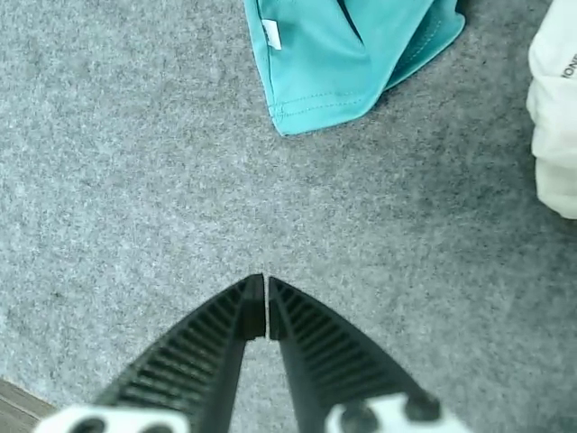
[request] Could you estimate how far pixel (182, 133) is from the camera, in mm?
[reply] 255mm
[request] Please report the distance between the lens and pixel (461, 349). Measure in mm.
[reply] 211mm
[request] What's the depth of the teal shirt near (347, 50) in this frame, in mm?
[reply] 216mm
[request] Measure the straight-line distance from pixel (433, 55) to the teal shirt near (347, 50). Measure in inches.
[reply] 1.7in
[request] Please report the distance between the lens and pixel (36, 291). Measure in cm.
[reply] 28.7cm
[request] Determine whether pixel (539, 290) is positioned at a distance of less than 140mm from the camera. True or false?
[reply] false
